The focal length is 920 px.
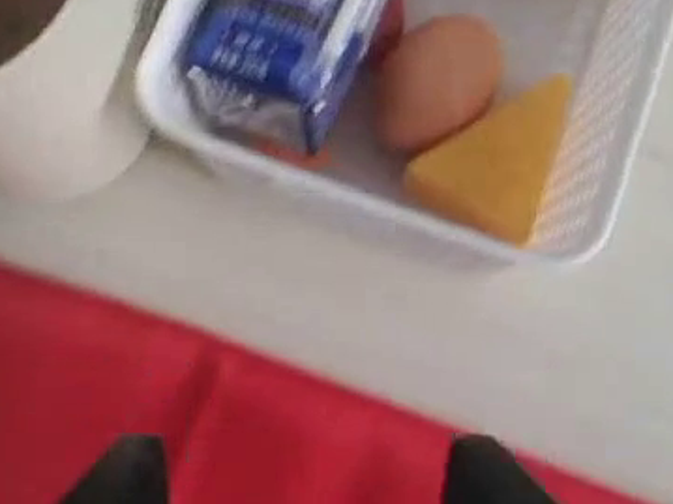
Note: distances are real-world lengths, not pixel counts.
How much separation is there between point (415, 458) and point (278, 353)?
6.3cm

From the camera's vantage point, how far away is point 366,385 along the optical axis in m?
0.346

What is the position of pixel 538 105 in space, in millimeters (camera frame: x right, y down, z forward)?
(71, -52, 329)

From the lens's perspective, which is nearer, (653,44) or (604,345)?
(653,44)

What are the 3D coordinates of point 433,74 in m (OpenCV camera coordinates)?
(0.035, -0.064, 0.331)

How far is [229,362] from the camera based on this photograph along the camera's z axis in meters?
0.343

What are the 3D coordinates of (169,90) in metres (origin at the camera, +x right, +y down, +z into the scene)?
(-0.053, -0.051, 0.290)

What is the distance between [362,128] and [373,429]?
11.5cm

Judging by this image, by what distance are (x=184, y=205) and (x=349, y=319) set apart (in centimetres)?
7.8

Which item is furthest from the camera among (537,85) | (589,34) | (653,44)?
(589,34)

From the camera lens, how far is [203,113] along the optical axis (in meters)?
0.316

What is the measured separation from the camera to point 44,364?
34.2cm

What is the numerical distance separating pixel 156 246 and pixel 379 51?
0.370 feet

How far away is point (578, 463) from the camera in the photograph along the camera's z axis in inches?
13.50

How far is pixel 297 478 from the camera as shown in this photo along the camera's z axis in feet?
1.093

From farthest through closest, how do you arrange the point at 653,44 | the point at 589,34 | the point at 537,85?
1. the point at 589,34
2. the point at 537,85
3. the point at 653,44

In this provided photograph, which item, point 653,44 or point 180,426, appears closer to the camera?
point 653,44

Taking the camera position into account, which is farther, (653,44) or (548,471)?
(548,471)

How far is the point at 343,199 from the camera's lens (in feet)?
0.893

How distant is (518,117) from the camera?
32.8cm

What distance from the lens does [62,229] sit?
0.354 metres

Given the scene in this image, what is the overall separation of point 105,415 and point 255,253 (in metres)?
0.082
